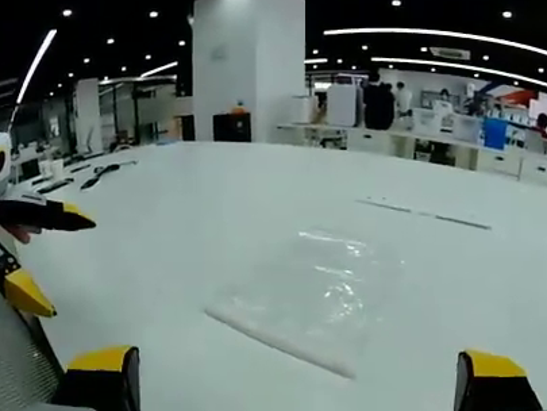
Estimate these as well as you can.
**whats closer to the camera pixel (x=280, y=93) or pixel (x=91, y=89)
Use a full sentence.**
In the comparison between pixel (x=280, y=93) and pixel (x=91, y=89), the closer to the camera is pixel (x=280, y=93).

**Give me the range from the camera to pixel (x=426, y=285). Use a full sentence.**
Looking through the camera, pixel (x=426, y=285) is about 0.30 m away.

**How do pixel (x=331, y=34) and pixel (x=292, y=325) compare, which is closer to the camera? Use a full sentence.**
Of the two, pixel (x=331, y=34) and pixel (x=292, y=325), the one nearest the camera is pixel (x=292, y=325).

